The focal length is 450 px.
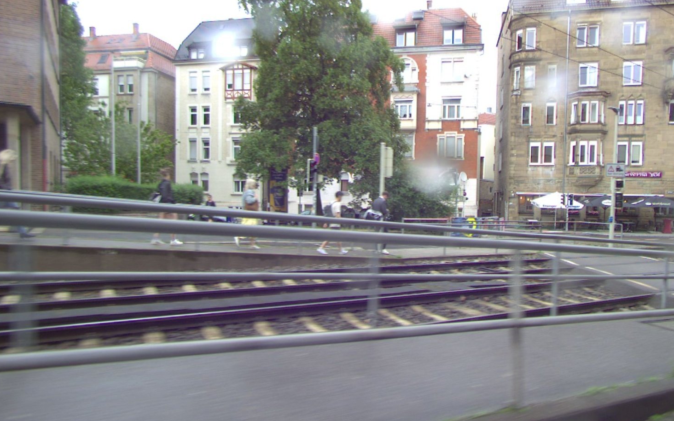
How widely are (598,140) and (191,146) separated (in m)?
40.5

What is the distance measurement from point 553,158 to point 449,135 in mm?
9646

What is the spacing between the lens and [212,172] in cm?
4926

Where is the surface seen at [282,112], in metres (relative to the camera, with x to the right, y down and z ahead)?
(-2.94, -5.11, 24.62)

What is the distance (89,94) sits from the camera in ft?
143

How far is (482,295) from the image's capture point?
806cm

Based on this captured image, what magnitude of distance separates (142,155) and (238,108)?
7692 millimetres

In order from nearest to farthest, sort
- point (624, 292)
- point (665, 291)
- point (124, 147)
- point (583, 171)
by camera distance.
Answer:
point (665, 291), point (624, 292), point (124, 147), point (583, 171)

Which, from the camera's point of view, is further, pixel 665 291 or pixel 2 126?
pixel 2 126

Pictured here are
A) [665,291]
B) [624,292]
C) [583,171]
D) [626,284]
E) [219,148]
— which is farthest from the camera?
[219,148]

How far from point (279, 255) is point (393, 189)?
1419 centimetres

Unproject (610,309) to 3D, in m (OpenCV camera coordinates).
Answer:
(4.46, 1.56, 7.24)

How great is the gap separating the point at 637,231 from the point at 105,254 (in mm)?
35055

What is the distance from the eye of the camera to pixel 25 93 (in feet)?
61.9

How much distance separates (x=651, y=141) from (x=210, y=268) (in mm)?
42583

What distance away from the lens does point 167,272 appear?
9193 millimetres

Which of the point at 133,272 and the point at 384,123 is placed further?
the point at 384,123

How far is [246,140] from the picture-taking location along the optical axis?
74.7 ft

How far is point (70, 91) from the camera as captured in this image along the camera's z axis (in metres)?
39.8

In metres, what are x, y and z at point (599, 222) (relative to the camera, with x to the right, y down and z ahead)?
(23.73, 1.01, 40.14)

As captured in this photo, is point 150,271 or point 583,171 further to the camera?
point 583,171

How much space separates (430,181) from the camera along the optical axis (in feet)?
76.7

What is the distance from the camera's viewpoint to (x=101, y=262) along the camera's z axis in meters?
8.85
